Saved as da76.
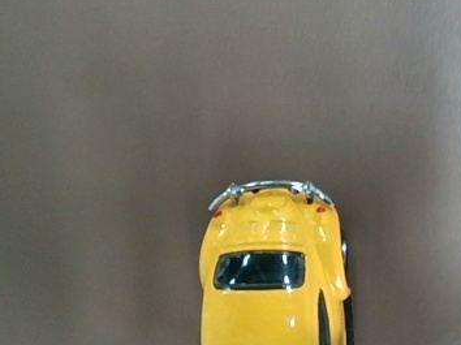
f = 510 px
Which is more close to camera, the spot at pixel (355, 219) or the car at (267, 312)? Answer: car at (267, 312)
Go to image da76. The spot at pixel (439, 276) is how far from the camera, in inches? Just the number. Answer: 6.0
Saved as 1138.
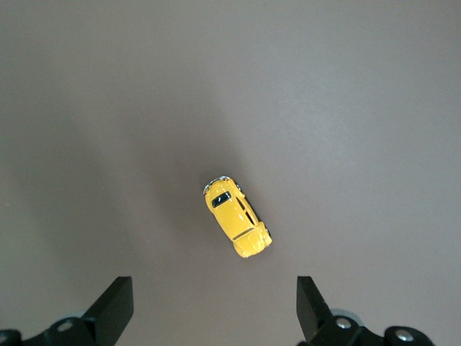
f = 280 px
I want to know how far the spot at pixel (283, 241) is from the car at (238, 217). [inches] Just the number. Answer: 3.0
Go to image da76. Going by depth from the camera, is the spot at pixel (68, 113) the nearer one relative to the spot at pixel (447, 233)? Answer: no
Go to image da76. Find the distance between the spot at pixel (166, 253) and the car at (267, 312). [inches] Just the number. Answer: 2.1
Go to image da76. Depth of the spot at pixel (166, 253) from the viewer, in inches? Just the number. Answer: 7.1
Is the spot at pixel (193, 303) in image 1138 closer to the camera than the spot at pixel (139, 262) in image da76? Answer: no
